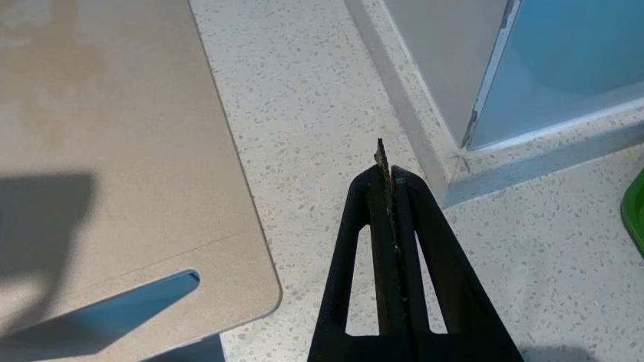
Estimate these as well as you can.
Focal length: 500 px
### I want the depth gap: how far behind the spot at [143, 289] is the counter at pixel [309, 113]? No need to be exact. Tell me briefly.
About 6 centimeters further away.

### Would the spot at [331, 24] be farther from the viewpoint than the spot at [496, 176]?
Yes

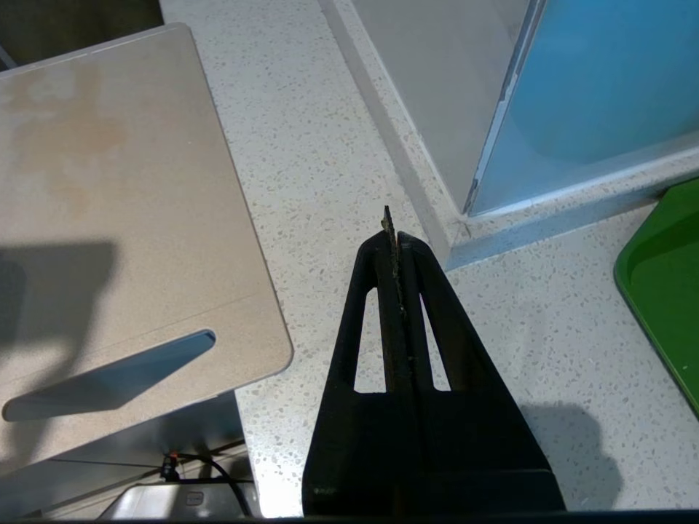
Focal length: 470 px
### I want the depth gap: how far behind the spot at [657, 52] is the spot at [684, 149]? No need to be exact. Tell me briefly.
About 11 centimeters further away.

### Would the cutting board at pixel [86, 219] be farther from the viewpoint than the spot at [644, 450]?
Yes

